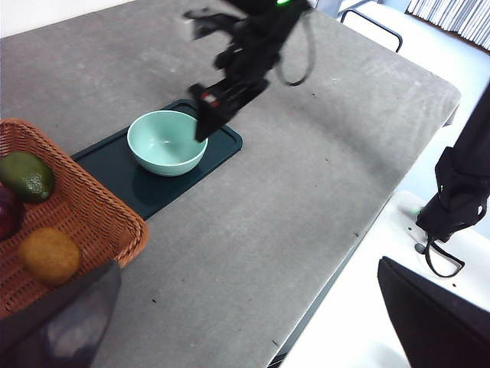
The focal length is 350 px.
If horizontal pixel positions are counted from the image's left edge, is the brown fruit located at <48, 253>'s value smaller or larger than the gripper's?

smaller

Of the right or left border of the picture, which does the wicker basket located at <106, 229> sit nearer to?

left

